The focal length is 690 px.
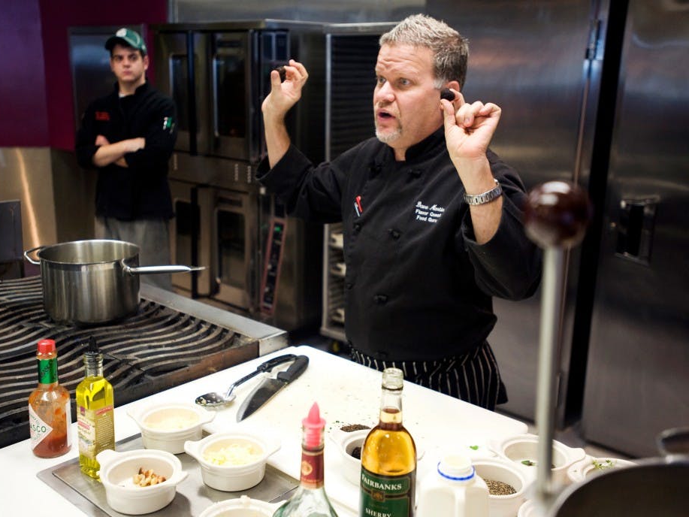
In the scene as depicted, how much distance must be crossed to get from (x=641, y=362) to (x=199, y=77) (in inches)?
116

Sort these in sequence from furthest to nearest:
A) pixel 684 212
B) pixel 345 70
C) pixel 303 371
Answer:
1. pixel 345 70
2. pixel 684 212
3. pixel 303 371

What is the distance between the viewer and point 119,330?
73.6 inches

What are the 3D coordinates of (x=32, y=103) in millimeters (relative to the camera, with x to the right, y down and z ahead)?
(-2492, -1240, 5504)

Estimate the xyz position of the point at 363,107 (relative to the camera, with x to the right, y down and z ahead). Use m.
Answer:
(0.11, -0.89, 4.04)

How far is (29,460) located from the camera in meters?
1.30

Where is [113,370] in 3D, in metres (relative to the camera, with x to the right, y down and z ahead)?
(-0.54, 0.26, 1.62)

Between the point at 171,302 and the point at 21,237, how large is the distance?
0.74 meters

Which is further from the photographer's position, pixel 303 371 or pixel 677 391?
pixel 677 391

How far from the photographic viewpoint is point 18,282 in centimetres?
228

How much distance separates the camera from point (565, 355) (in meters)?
3.19

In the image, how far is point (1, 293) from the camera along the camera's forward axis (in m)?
2.15

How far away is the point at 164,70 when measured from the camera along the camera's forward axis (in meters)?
4.40

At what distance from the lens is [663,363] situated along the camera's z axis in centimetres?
287

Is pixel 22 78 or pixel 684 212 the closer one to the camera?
pixel 684 212

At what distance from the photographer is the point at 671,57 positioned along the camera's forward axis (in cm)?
265

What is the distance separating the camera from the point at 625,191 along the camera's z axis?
2.84 metres

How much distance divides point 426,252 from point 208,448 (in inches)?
33.0

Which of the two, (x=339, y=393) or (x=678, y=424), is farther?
(x=678, y=424)

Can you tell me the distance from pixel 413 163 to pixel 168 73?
9.40 feet

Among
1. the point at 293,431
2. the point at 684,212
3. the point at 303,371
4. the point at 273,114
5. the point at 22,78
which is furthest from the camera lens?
the point at 22,78

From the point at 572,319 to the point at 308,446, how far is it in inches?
99.3

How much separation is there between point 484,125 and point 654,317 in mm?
1788
